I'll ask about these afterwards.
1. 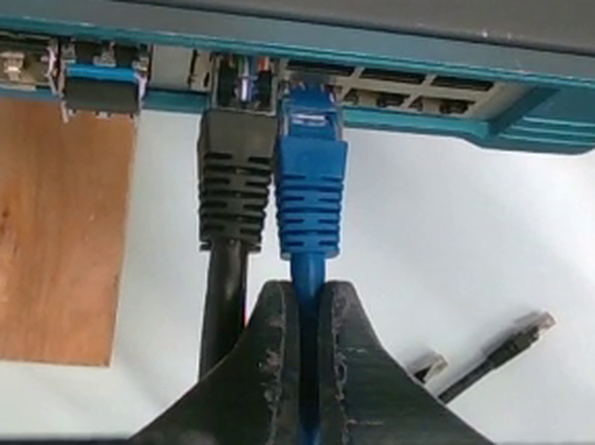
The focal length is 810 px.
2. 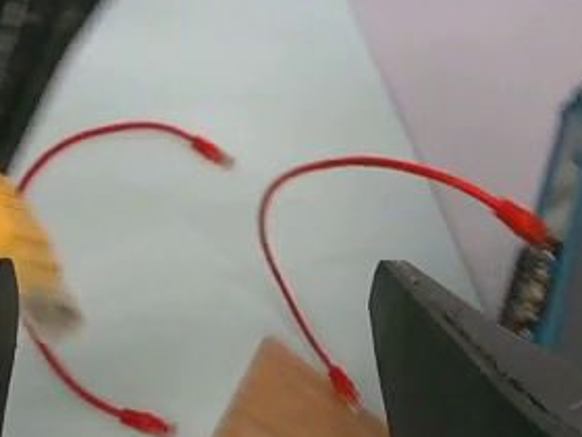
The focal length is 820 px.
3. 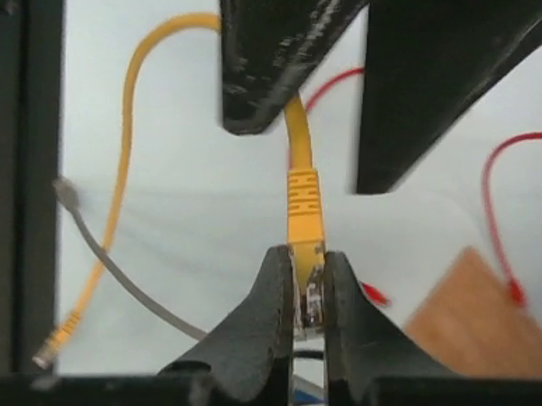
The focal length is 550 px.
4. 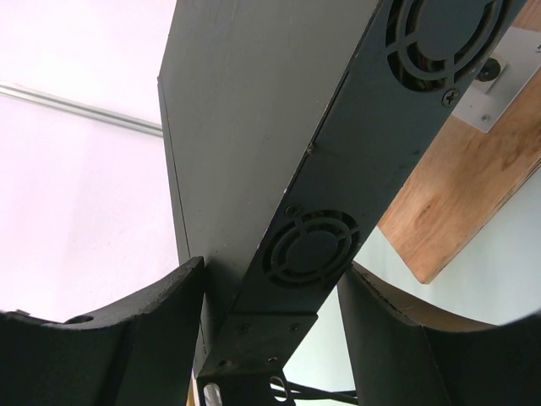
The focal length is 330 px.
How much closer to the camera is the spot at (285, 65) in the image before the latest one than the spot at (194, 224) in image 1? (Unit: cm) 31.6 cm
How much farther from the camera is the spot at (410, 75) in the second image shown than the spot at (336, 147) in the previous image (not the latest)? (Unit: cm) 31.3 cm
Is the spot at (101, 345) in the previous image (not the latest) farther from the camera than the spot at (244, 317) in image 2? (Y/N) N
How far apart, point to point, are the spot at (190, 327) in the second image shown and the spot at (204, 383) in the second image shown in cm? 4.4 cm
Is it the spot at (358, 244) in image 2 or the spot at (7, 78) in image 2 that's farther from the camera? the spot at (358, 244) in image 2
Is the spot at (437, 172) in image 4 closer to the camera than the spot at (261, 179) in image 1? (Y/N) N
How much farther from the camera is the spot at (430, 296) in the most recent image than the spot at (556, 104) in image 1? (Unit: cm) 23.0 cm
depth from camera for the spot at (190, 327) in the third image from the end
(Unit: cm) 58.3 cm
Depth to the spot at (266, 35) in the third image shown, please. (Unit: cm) 11.8 cm
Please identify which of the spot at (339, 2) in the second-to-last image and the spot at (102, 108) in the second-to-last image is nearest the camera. the spot at (339, 2) in the second-to-last image
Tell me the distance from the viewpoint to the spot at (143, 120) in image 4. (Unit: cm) 100.7 cm
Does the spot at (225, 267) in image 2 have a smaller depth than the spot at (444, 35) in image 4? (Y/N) N
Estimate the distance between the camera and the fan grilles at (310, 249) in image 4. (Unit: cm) 12.1 cm
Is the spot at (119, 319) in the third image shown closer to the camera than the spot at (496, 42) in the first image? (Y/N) N
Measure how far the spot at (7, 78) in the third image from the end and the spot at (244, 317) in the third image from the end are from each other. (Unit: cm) 44.1 cm
